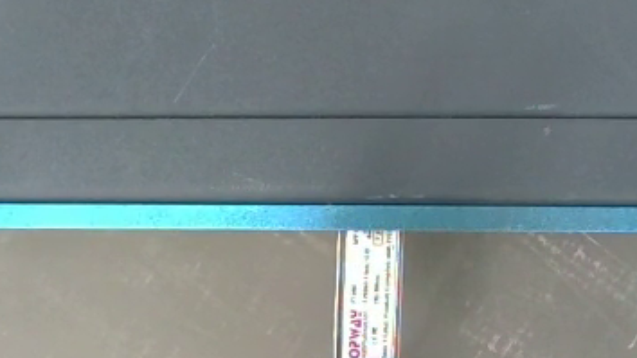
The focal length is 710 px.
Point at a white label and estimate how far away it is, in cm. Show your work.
Location: (369, 308)
Edge pixels: (340, 297), (396, 300)
Apparent size = √((396 - 340)² + (300 - 297)²) = 56 px
Actual size ≈ 1.1 cm
Depth = focal length × actual size / apparent size = 710 × 1.1 / 56 = 13.9 cm
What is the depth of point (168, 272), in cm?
17.6
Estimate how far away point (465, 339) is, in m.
0.178
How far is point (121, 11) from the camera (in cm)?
12.4
